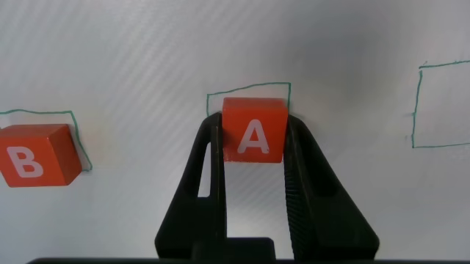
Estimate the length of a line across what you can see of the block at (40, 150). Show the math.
Actual span ≈ 3.1 cm
Endpoints: (40, 125), (41, 186)
Span in pixels = √((41 − 40)² + (186 − 125)²) = 61 px
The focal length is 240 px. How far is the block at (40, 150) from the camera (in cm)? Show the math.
Depth = focal length × actual span / span in pixels = 240 × 3.1 / 61 = 12.2 cm
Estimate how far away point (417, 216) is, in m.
0.158
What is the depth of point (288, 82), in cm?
11.7
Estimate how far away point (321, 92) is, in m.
0.120
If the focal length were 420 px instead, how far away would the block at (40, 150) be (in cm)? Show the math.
Depth = focal length × actual span / span in pixels = 420 × 3.1 / 61 = 21.3 cm
